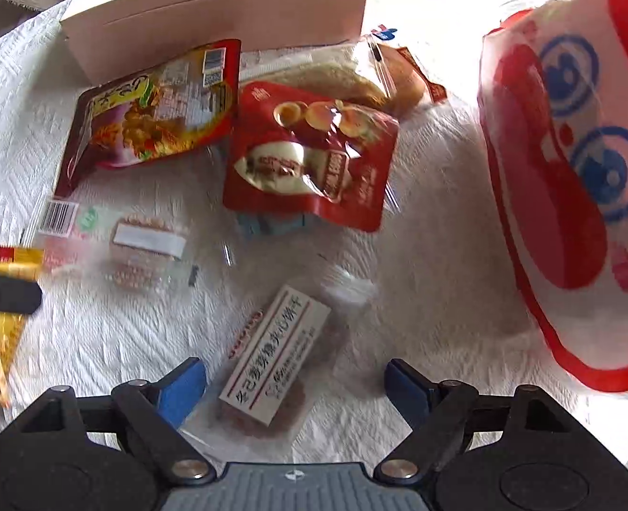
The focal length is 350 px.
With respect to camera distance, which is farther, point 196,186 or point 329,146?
point 196,186

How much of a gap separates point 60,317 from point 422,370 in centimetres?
19.1

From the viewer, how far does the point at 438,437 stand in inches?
2.52

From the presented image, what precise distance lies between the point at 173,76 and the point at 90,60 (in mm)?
78

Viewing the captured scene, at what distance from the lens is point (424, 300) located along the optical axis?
16.7cm

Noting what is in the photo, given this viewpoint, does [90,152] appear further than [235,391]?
Yes

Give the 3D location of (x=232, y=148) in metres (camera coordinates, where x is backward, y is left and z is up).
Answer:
(-0.158, 0.038, 0.050)

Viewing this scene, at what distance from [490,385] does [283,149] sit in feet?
0.499

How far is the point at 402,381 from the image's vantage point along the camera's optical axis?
11.6 cm

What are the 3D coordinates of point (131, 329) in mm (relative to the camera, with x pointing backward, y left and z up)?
(-156, 90, -36)

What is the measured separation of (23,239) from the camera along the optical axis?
16.8cm

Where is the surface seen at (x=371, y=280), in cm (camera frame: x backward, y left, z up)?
(-16.9, -2.8, -1.2)

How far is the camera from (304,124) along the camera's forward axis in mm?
158

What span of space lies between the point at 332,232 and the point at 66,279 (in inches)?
5.85

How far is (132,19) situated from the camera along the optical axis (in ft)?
0.541

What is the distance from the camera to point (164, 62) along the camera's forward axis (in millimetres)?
195

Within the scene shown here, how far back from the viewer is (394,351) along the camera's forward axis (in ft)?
0.519

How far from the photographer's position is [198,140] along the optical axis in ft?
0.535

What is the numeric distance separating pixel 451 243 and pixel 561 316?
2.74 inches

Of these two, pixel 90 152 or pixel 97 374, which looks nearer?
pixel 97 374

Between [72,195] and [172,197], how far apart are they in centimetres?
7.1
